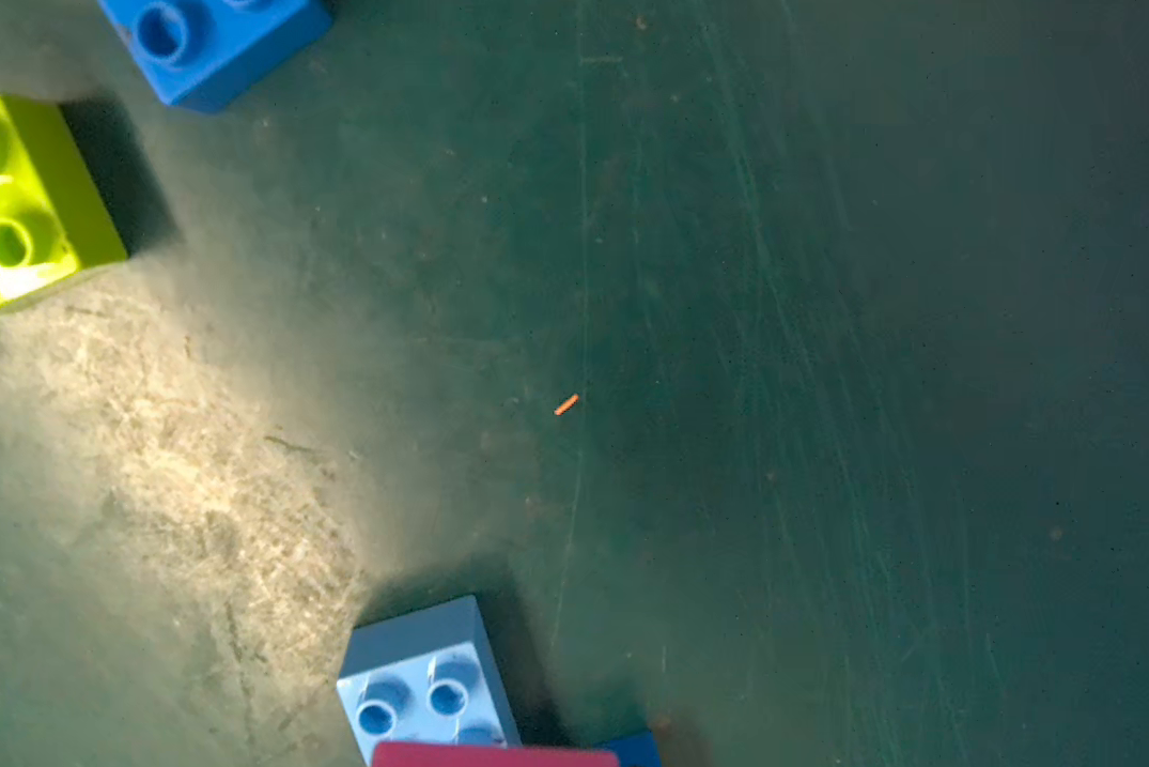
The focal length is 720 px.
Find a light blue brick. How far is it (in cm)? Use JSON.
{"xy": [420, 660], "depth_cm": 15.2}
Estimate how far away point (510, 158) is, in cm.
14.6
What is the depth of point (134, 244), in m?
0.15
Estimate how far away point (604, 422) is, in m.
0.16
